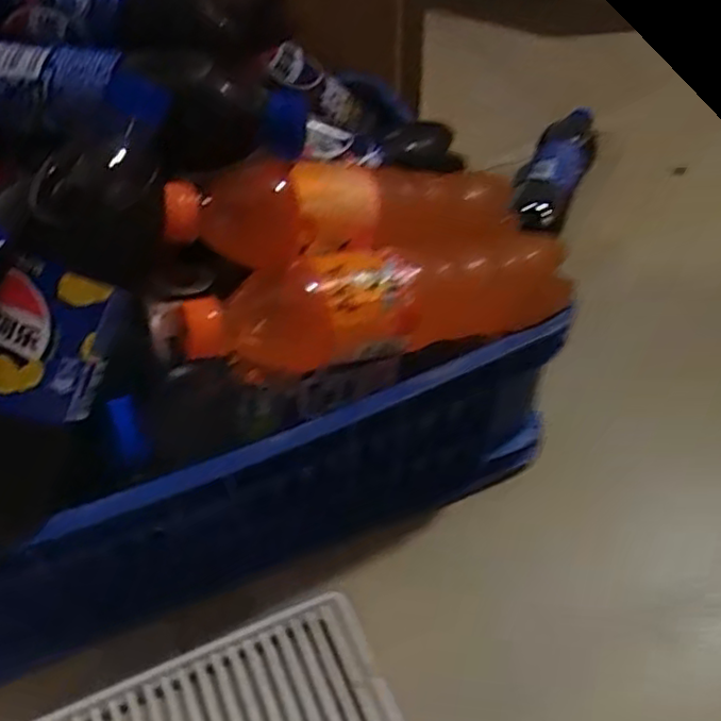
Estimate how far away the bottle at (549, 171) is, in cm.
81.6
